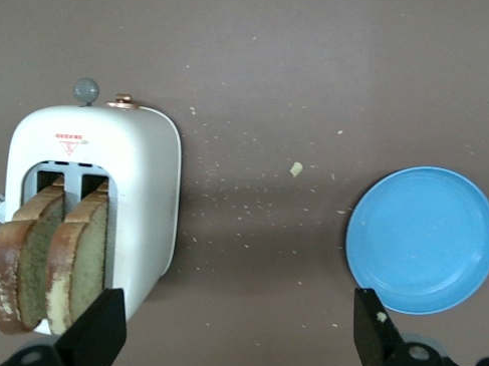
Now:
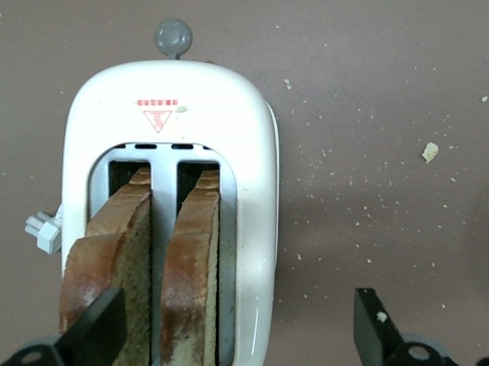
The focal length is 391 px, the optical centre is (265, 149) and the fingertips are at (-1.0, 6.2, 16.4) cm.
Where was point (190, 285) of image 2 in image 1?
[64, 252]
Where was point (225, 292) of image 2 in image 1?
[109, 258]
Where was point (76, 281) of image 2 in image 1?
[1, 246]
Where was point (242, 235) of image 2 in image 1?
[119, 223]
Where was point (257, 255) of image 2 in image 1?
[130, 235]
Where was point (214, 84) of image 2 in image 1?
[107, 127]
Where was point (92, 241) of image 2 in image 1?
[14, 223]
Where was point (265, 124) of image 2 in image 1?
[141, 154]
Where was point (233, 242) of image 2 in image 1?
[114, 227]
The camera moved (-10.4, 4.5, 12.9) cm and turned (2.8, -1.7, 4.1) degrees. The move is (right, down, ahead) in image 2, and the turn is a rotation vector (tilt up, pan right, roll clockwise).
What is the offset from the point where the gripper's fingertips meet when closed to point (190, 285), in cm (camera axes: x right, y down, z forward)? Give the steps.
Same point in image 1: (64, 252)
Lens distortion: small
With the camera's turn undone = (64, 252) rotated by (-2.8, 1.7, -4.1) degrees = (84, 285)
Shift in x = 84 − 190 = -106 px
Pixels from centre = 84 − 265 = -181 px
Depth = (focal length × move right − pixels from centre × move ahead) ÷ shift = (391 × (-10.4) − (-181) × 12.9) ÷ (-106) = (-4066.4 − (-2334.9)) ÷ (-106) = -1731.5 ÷ (-106) = 16.3 cm
Right of the camera = (x − centre x) × depth ÷ focal length = (190 − 265) × 16.3 ÷ 391 = -3.1 cm
Down from the camera = (y − centre y) × depth ÷ focal length = (285 − 149) × 16.3 ÷ 391 = 5.7 cm
From the fingertips = (right, down, depth) − fingertips = (-3.1, 5.7, 16.3) − (-1.0, 6.2, 16.4) = (-2.1, -0.5, -0.1) cm
Is that point where the fingertips would close? maybe
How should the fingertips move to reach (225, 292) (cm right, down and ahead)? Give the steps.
Same point in image 1: (109, 258)
Lens distortion: small
With the camera's turn undone = (109, 258) rotated by (-2.8, 1.7, -4.1) degrees = (129, 288)
Shift in x = 129 − 225 = -96 px
Pixels from centre = 129 − 265 = -136 px
Depth = (focal length × move right − pixels from centre × move ahead) ÷ shift = (391 × (-10.4) − (-136) × 12.9) ÷ (-96) = (-4066.4 − (-1754.4)) ÷ (-96) = -2312 ÷ (-96) = 24.1 cm
Right of the camera = (x − centre x) × depth ÷ focal length = (225 − 265) × 24.1 ÷ 391 = -2.5 cm
Down from the camera = (y − centre y) × depth ÷ focal length = (292 − 149) × 24.1 ÷ 391 = 8.8 cm
From the fingertips = (right, down, depth) − fingertips = (-2.5, 8.8, 24.1) − (-1.0, 6.2, 16.4) = (-1.5, 2.6, 7.7) cm
Is that point where the fingertips would close? no
